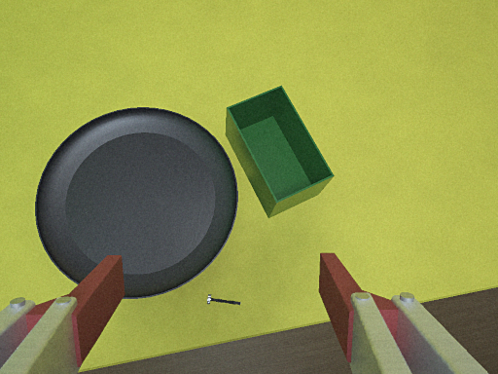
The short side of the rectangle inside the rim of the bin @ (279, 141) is 6 cm.
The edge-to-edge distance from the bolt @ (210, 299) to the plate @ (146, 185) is 2 cm.
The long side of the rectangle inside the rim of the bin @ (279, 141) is 10 cm.
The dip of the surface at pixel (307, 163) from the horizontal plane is 90 deg.
